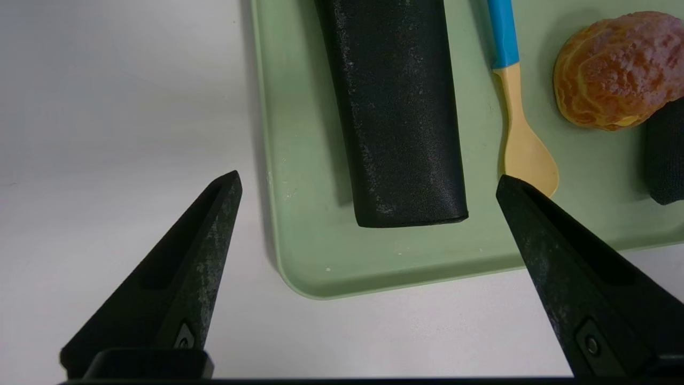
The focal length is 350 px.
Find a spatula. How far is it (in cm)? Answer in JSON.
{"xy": [530, 166], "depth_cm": 25.7}
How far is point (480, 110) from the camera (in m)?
0.24
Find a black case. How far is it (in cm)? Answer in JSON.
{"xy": [386, 35], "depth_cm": 18.5}
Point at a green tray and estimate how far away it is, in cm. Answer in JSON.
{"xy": [343, 260], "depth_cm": 24.7}
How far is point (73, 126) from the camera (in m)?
0.20
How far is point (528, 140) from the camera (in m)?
0.25
